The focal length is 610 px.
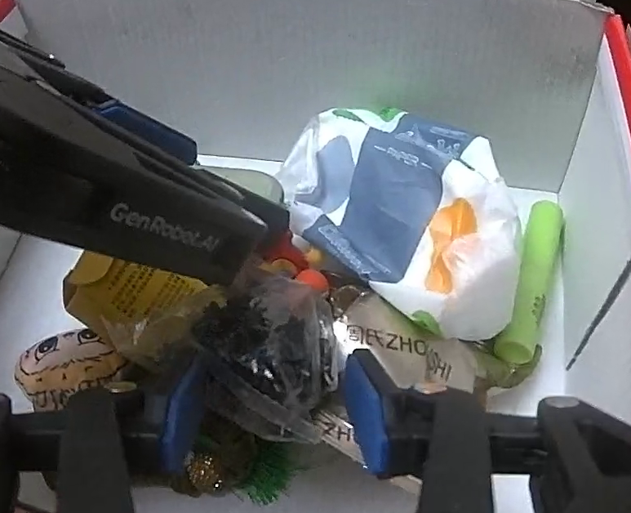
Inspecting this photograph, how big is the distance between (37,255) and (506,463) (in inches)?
10.40

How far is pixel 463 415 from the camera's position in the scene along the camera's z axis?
0.294 feet

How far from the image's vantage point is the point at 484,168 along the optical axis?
21.2 centimetres

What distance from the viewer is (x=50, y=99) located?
5.11 inches

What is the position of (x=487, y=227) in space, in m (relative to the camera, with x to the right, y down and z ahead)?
(0.058, -0.009, 0.199)

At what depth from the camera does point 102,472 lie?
0.069 meters

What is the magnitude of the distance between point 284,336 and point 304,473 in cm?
10.1

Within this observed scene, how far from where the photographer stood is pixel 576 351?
0.226 m

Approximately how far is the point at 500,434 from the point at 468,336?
113 mm

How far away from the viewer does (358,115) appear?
26.1cm

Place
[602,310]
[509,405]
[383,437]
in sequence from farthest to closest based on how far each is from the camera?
[509,405], [602,310], [383,437]

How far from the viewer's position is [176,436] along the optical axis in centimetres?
9.5

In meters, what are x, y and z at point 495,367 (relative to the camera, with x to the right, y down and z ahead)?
(0.068, 0.042, 0.219)

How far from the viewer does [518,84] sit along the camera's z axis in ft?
0.823

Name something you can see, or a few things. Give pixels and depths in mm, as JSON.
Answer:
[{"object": "green tube", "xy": [536, 283], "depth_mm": 244}, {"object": "yellow carton", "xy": [120, 283], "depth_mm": 199}, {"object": "box", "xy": [291, 14], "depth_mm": 248}]

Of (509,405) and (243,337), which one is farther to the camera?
(509,405)

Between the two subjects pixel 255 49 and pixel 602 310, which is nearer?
pixel 602 310

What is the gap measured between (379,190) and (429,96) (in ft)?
0.212
